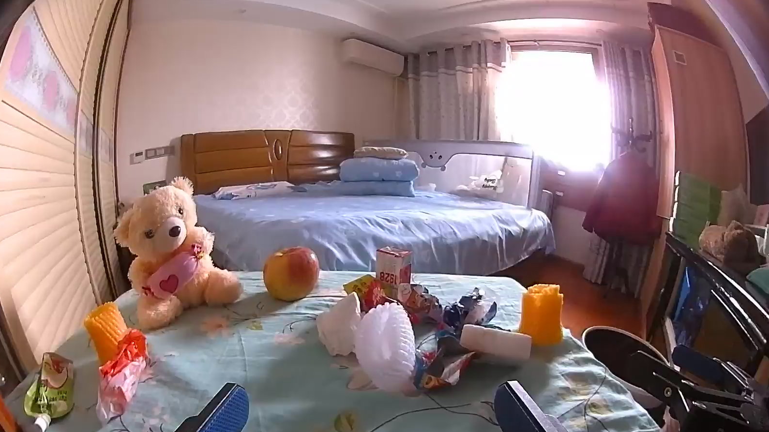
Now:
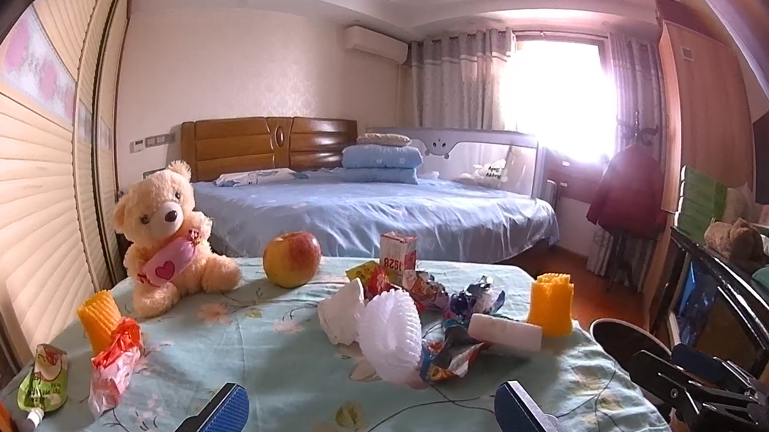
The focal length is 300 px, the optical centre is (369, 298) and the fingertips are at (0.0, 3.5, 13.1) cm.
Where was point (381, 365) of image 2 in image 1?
[376, 375]
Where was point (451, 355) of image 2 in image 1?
[444, 364]
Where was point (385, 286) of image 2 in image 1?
[380, 299]
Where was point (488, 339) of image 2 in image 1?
[479, 348]
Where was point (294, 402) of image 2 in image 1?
[294, 410]
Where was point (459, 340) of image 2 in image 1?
[451, 350]
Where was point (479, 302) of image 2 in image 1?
[471, 313]
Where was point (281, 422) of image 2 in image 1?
[282, 428]
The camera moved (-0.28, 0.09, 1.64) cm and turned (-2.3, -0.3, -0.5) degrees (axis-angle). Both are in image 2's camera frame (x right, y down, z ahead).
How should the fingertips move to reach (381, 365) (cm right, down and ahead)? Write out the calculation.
In image 1: (376, 375)
Lens distortion: small
With the camera's turn undone = (376, 375) rotated by (2.3, 0.3, 0.5) degrees = (377, 362)
Parallax in x = 377 - 381 = -4 px, too small to triangulate
Depth by eye: about 25.1 cm
Right of the camera = (x - centre x) * depth / focal length = (381 - 369) * 25.1 / 300 = 1.0 cm
Down from the camera = (y - centre y) * depth / focal length = (365 - 298) * 25.1 / 300 = 5.6 cm
From the fingertips = (right, down, depth) - fingertips = (1.0, 5.6, 25.1) - (0.0, 3.5, 13.1) = (1.0, 2.1, 12.0) cm
Would the fingertips close on that exact spot? no
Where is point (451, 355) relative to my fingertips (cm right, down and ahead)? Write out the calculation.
In image 1: (444, 364)
Lens distortion: small
With the camera's turn undone = (444, 364) rotated by (2.3, 0.3, 0.5) degrees = (445, 352)
Parallax in x = 445 - 451 = -6 px, too small to triangulate
Depth by eye: about 27.2 cm
Right of the camera: about 7.8 cm
Down from the camera: about 5.4 cm
From the fingertips = (right, down, depth) - fingertips = (7.8, 5.4, 27.2) - (0.0, 3.5, 13.1) = (7.8, 1.9, 14.1) cm
Would the fingertips close on that exact spot? no
